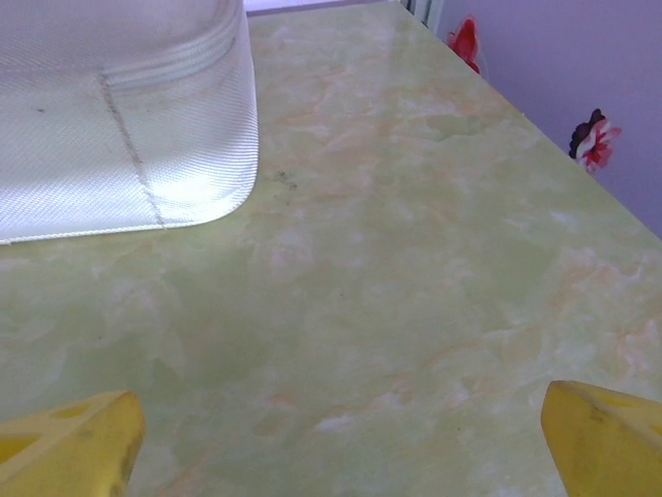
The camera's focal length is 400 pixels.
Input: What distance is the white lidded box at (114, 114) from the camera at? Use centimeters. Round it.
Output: 16 cm
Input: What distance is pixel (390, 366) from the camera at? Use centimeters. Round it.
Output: 17 cm
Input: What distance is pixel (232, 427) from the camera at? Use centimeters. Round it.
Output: 16 cm
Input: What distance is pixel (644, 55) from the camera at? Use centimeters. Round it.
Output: 26 cm
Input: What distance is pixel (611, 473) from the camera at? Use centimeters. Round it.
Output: 7 cm
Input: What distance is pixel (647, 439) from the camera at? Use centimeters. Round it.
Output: 6 cm
